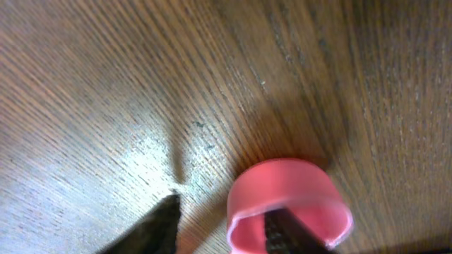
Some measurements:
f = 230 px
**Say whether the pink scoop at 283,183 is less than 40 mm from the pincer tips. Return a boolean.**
true

